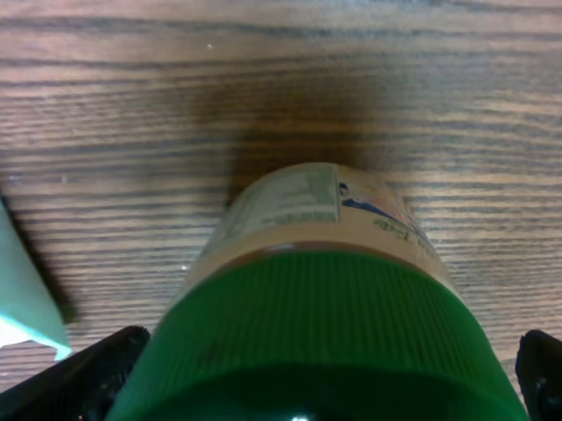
Question: Would the teal packet seen at column 14, row 316 have to shift right in the image to move horizontally toward the green ribbed lid seen at column 319, row 335?
Answer: yes

Question: Interpolating halfway from the teal packet seen at column 14, row 316 toward the green ribbed lid seen at column 319, row 335, is the new point to the right or left of where you started?
Answer: right

